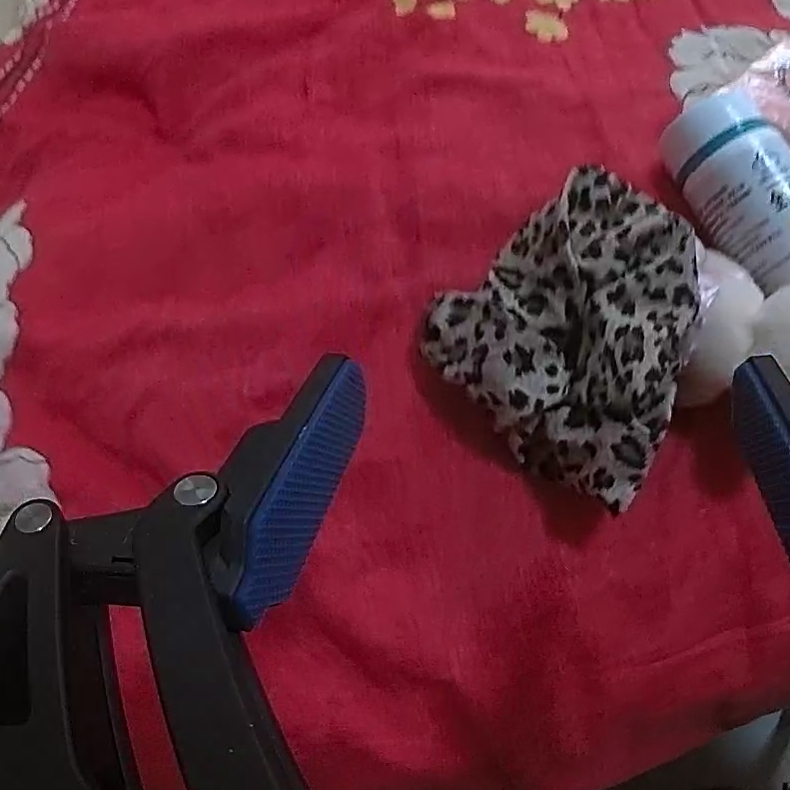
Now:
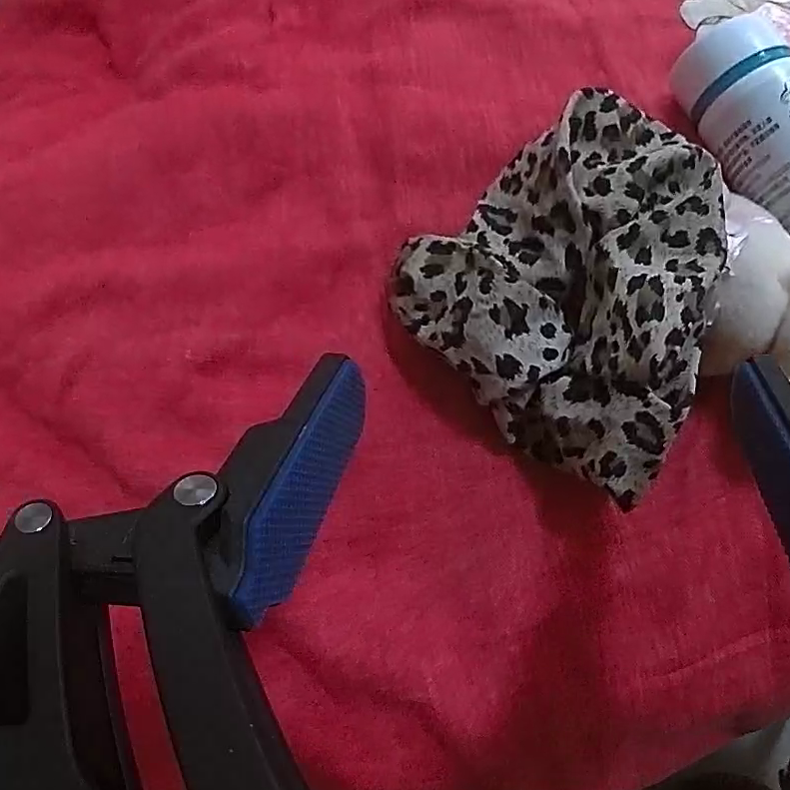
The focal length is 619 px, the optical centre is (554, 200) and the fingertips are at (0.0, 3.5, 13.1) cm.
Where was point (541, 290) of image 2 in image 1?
[545, 337]
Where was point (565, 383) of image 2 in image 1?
[565, 412]
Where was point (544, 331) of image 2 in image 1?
[548, 370]
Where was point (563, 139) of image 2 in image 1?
[563, 212]
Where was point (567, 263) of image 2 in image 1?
[567, 314]
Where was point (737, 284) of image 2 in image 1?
[708, 330]
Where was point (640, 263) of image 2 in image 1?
[626, 314]
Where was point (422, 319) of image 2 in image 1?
[447, 360]
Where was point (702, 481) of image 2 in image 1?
[683, 495]
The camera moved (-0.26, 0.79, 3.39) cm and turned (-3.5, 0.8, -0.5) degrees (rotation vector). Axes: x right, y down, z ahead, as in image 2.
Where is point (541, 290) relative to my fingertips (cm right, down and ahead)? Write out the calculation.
Match in image 1: (545, 337)
Lens distortion: small
Without the rotation = (545, 337) rotated by (3.5, -0.8, 0.5) degrees = (535, 298)
Shift in y = 298 − 290 = 8 px, too small to triangulate
Estimated depth ≈ 15.5 cm
Right of the camera = (x − centre x) × depth / focal length = (541 − 554) × 15.5 / 619 = -0.3 cm
Down from the camera = (y − centre y) × depth / focal length = (290 − 200) × 15.5 / 619 = 2.3 cm
From the fingertips = (right, down, depth) − fingertips = (-0.3, 2.3, 15.5) − (0.0, 3.5, 13.1) = (-0.3, -1.2, 2.4) cm
Between the fingers? no
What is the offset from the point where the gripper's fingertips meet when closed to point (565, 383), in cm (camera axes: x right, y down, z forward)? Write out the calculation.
Match in image 1: (565, 412)
Lens distortion: too large to triangulate
Estimated depth ≈ 14.5 cm
Right of the camera = (x − centre x) × depth / focal length = (565 − 554) × 14.5 / 619 = 0.3 cm
Down from the camera = (y − centre y) × depth / focal length = (383 − 200) × 14.5 / 619 = 4.3 cm
From the fingertips = (right, down, depth) − fingertips = (0.3, 4.3, 14.5) − (0.0, 3.5, 13.1) = (0.3, 0.8, 1.4) cm
Between the fingers? maybe
